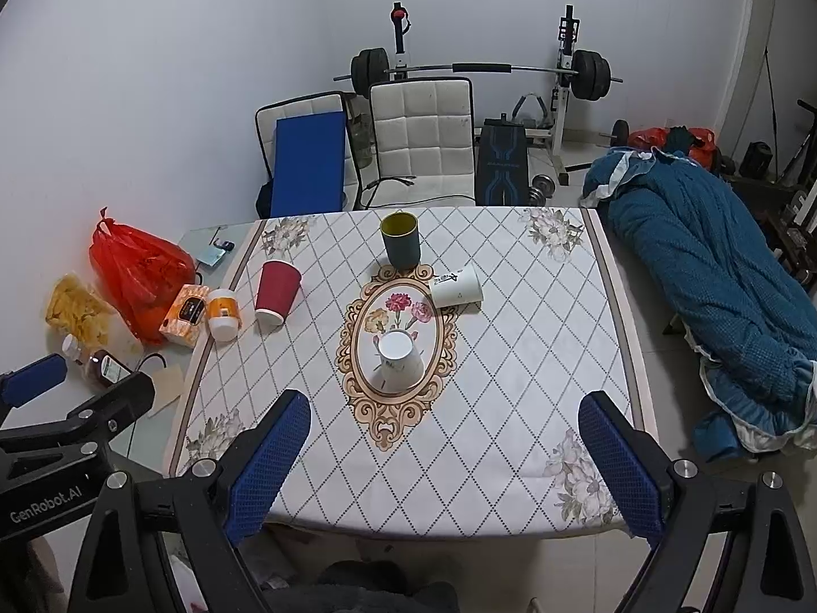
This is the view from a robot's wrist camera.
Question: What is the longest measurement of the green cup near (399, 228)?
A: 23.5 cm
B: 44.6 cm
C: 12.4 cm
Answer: C

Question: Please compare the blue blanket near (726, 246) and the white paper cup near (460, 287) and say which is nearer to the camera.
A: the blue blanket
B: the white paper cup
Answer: B

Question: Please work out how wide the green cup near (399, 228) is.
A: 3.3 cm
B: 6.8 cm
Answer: B

